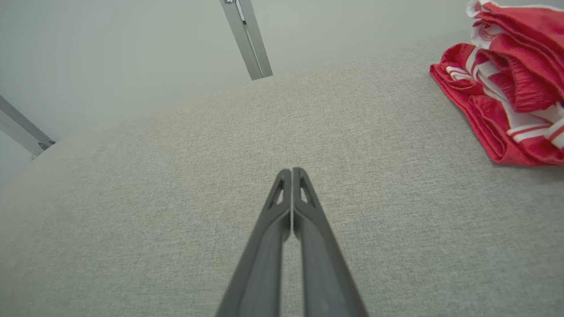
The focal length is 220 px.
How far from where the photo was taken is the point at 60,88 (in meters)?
0.787

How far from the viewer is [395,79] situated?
0.966ft

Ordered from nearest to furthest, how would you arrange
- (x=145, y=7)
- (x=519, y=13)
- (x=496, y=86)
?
(x=519, y=13) → (x=496, y=86) → (x=145, y=7)

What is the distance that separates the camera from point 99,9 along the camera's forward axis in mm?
609

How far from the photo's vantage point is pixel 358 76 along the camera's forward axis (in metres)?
0.326

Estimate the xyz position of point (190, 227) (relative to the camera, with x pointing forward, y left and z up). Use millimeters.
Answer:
(213, 87, -66)

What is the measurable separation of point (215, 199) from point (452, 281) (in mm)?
202

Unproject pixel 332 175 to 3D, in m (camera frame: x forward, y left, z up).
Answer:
(0.209, -0.047, -0.016)

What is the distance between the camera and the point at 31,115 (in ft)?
2.872

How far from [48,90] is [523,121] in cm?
126.2

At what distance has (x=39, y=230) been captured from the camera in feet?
0.902

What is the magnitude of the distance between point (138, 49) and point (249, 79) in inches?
14.05

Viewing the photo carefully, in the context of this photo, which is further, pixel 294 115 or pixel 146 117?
pixel 146 117

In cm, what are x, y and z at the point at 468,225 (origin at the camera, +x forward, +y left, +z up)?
(15.5, -13.4, -4.8)

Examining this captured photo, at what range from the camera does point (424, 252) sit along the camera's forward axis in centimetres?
15.2

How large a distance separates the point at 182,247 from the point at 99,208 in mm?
149

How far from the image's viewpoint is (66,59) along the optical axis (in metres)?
0.712

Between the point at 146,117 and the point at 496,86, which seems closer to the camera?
the point at 496,86

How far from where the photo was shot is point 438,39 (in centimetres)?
36.6

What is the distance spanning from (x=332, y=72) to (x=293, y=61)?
378 millimetres

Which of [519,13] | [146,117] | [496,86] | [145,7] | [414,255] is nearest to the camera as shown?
[414,255]

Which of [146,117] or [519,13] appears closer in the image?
[519,13]
